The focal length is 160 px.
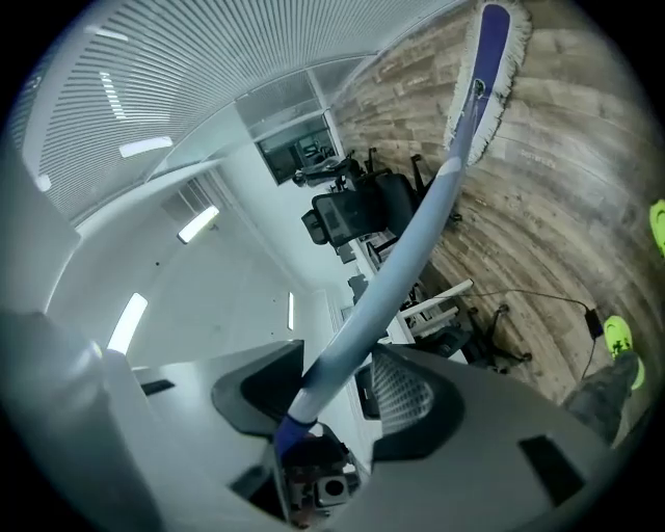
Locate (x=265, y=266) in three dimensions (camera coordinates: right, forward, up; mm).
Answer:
(-2319, 4946, 142)

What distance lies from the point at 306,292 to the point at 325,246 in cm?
226.1

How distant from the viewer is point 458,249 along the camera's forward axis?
119.5cm

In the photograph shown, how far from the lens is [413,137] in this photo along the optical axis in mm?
1067

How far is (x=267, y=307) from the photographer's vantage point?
4.355 metres

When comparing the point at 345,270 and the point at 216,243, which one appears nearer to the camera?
the point at 216,243

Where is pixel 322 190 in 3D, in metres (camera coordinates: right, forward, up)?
(-0.346, 3.980, 2.182)

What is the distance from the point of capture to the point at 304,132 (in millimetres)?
3188

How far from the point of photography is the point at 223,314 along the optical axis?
2854 mm

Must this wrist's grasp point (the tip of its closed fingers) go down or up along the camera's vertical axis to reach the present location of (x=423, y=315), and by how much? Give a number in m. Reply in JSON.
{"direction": "down", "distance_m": 0.730}

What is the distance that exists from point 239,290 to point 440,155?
4356 mm

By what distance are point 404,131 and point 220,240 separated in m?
4.227

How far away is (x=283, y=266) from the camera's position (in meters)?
5.102

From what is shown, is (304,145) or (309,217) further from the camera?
(304,145)

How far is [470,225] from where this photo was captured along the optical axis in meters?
0.952

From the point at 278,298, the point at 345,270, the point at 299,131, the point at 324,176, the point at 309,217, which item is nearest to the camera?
the point at 309,217

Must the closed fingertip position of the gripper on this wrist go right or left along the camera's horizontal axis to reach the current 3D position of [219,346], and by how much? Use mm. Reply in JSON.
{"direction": "left", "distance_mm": 2220}

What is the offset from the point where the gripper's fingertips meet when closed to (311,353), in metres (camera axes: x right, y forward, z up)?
(-0.771, 4.574, -2.623)

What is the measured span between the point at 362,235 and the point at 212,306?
10.364 ft

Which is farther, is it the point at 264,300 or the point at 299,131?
the point at 264,300

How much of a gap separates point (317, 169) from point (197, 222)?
237.5cm

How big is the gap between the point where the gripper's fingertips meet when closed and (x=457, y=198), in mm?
1408

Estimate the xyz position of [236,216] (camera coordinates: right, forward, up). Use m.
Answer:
(-2.753, 3.815, 1.510)

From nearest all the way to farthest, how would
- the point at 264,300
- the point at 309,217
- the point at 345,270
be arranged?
1. the point at 309,217
2. the point at 264,300
3. the point at 345,270

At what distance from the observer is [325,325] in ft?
17.570

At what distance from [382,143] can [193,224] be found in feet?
9.791

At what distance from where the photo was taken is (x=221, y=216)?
138.08 inches
